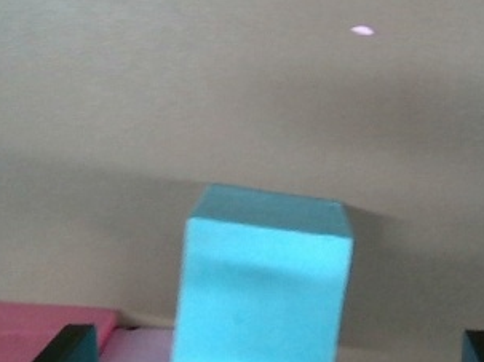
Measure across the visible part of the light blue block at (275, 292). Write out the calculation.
Actual size ≈ 5.8 cm
Endpoints: (181, 280), (342, 301)
Size in the image = √((342 - 181)² + (301 - 280)²) = 162 px
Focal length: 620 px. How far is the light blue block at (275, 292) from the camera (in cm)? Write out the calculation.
Depth = focal length · actual size / size in the image = 620 · 5.8 / 162 = 22.2 cm
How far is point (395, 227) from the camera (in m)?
0.28
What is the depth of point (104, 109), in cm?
26.8
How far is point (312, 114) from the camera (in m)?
0.27
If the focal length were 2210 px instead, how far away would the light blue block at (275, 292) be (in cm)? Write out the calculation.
Depth = focal length · actual size / size in the image = 2210 · 5.8 / 162 = 79.1 cm
